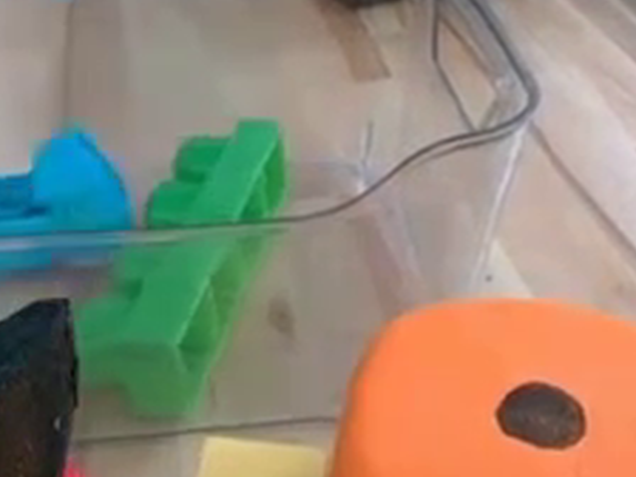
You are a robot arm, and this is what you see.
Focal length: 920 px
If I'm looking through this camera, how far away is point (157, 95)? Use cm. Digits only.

45.0

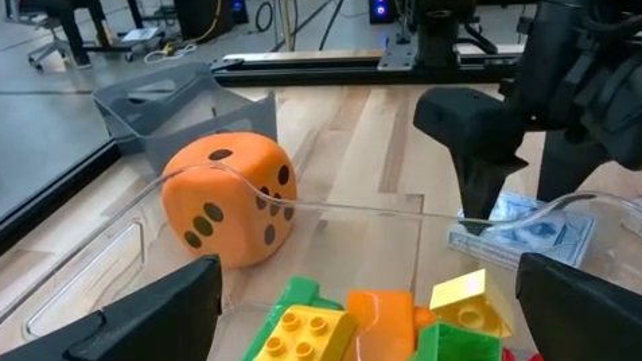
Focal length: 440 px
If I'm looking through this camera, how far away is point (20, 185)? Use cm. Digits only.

232.3

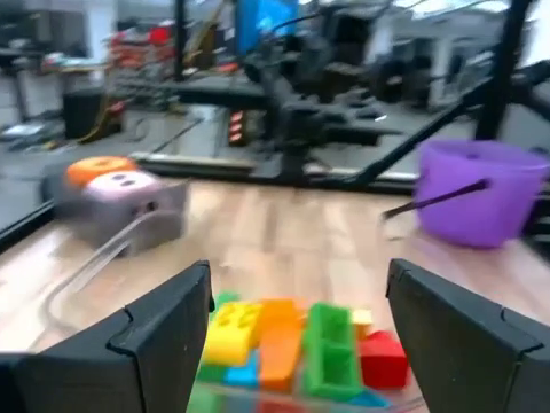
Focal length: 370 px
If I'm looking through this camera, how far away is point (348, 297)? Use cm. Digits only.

41.7

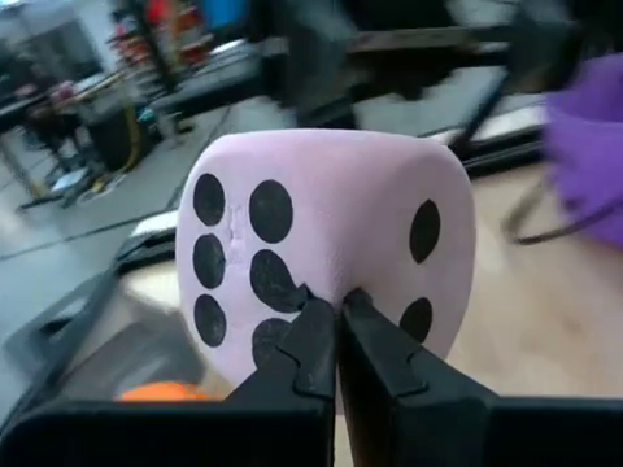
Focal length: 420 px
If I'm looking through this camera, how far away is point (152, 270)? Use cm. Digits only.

62.6

